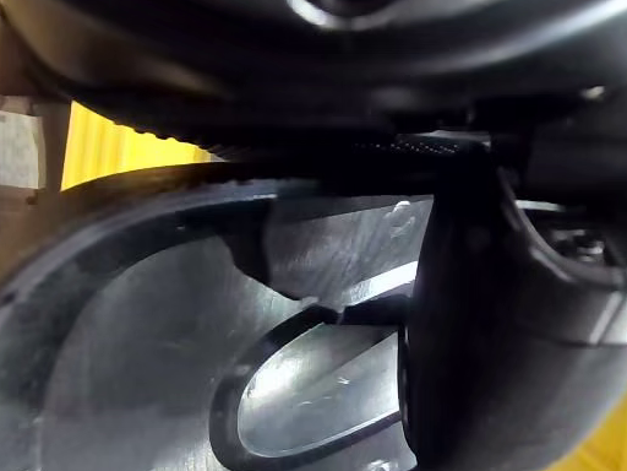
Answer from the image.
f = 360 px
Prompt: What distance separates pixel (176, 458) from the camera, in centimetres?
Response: Around 10.3 cm.

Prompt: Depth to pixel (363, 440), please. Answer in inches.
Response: Around 4.8 in.

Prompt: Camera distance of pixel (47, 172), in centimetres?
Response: Around 50.5 cm.

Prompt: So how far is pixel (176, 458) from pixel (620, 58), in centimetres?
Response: Around 12.7 cm.

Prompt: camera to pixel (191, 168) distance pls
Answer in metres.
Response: Around 0.075 m.

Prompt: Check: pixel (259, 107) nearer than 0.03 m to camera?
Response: No.

